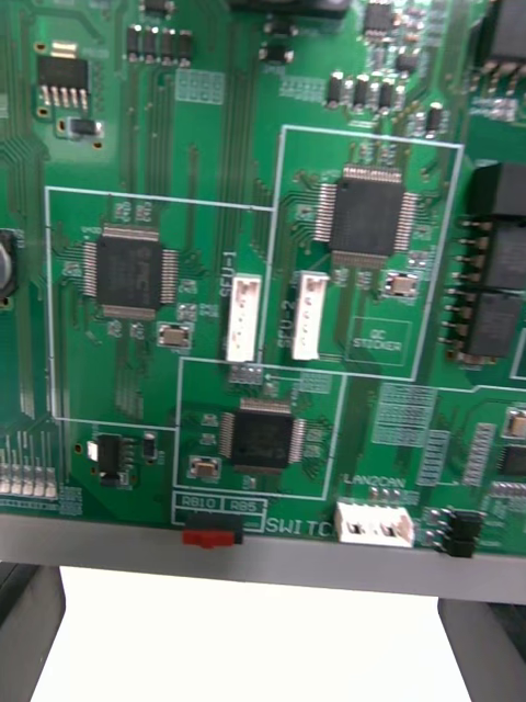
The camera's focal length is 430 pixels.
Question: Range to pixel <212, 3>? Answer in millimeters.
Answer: That's 55 mm.

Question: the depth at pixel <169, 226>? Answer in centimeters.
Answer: The camera is 6 cm from pixel <169, 226>.

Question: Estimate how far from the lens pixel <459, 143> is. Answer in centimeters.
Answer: Looks like 6 cm.

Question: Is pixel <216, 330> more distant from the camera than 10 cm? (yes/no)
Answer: No.

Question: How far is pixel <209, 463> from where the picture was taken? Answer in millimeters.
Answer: Somewhere near 73 mm.

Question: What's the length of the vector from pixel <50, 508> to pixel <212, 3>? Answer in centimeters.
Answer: Around 8 cm, point to point.

